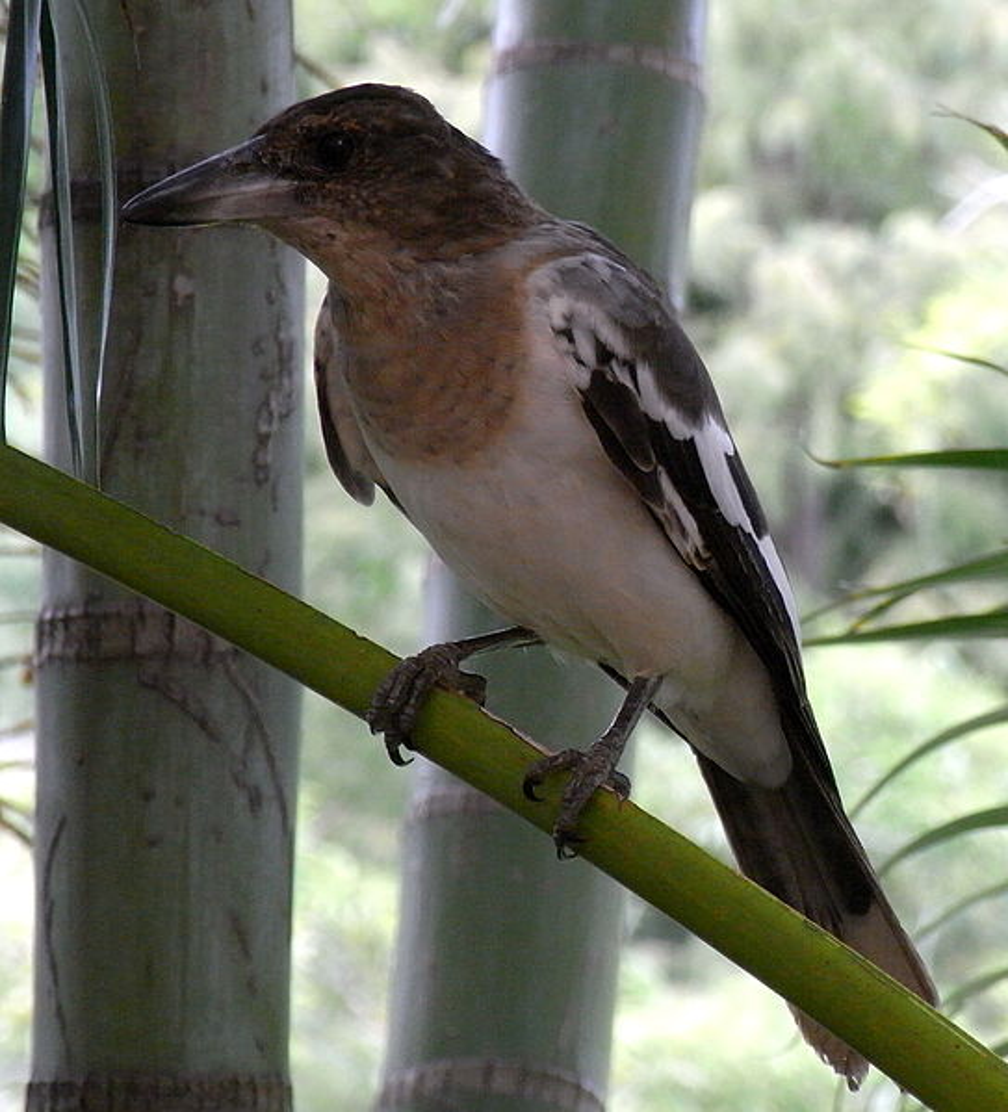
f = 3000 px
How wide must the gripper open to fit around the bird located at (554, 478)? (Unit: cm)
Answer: ~11.7 centimeters
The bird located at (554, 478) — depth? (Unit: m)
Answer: ~0.711 meters
